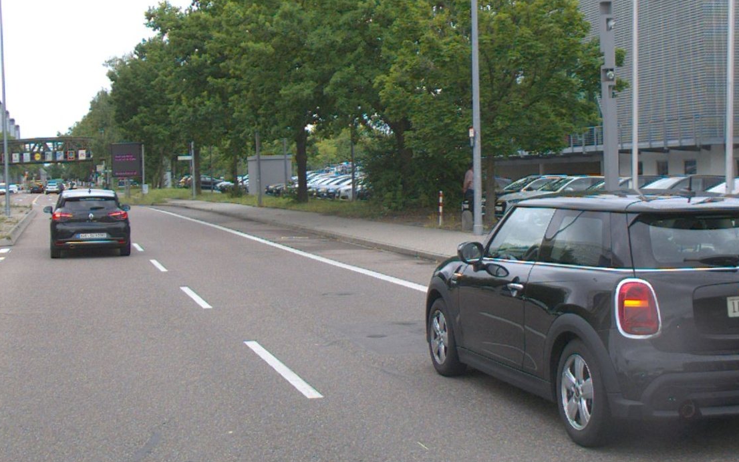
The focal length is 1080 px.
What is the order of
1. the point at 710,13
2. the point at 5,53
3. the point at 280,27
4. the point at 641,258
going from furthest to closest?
the point at 710,13, the point at 5,53, the point at 280,27, the point at 641,258

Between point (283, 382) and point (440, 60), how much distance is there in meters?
18.7

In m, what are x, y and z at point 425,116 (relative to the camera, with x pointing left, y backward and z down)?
(-1.47, -27.96, -2.85)

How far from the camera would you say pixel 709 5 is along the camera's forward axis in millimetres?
50277

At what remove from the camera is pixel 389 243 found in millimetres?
25275

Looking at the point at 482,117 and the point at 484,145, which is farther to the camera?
the point at 482,117

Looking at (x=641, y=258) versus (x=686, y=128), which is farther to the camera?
(x=686, y=128)

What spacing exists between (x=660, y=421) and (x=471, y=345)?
2686 millimetres

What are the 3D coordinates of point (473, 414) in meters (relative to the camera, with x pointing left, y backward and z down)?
(-0.70, -7.34, 1.18)

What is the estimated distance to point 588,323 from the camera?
6.25 meters

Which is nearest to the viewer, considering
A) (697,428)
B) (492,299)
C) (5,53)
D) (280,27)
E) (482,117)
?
(697,428)

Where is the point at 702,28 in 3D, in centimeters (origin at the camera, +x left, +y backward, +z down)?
(-1559, -5033, -903)

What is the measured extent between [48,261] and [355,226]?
37.4 feet

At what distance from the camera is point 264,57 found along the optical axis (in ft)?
119

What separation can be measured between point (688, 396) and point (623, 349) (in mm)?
654

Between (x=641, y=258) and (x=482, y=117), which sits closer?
(x=641, y=258)

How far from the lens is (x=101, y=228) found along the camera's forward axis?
73.4 ft

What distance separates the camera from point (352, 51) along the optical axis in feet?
123

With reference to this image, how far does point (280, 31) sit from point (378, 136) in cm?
690

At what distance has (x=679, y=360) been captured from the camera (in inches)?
223

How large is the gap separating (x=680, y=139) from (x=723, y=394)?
152 feet

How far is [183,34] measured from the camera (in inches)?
1838

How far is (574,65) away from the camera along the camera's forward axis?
92.0ft
